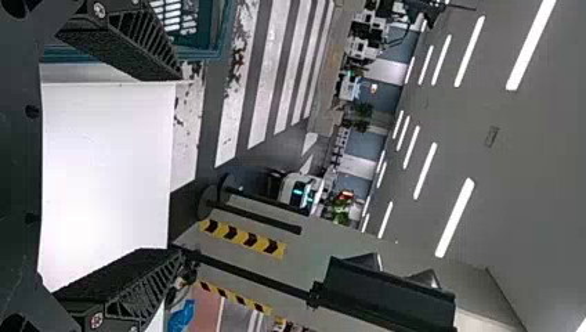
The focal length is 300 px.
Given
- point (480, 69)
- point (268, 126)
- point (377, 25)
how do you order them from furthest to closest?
point (377, 25), point (480, 69), point (268, 126)

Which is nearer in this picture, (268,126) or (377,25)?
(268,126)

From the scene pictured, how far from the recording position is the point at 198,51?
37.2 centimetres

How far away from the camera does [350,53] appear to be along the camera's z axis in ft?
27.989

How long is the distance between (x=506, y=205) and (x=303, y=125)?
393.9cm

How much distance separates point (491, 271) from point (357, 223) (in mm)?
11658

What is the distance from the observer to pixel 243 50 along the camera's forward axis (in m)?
2.562

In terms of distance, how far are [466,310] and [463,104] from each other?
3.784 metres

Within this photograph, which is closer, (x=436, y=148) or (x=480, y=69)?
(x=480, y=69)

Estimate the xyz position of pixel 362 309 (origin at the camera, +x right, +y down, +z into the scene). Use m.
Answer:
(0.388, 0.807, 1.662)

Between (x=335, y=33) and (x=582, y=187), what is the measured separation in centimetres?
536.9

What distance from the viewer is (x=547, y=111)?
8.787 feet

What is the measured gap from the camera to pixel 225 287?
9.025 feet

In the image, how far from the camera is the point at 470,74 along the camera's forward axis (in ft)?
16.789

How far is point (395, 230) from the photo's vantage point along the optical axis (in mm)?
7309

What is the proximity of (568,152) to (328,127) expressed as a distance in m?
4.772

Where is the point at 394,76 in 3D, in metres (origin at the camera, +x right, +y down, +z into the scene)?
(4.634, -4.019, 13.664)

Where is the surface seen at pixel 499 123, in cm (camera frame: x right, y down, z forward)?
(246.0, -48.7, 354.2)

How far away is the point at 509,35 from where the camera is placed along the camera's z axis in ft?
13.063

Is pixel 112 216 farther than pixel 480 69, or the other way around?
pixel 480 69

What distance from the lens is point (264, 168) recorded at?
423.4 centimetres

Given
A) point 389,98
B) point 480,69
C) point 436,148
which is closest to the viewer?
point 480,69

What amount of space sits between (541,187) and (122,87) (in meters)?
3.105
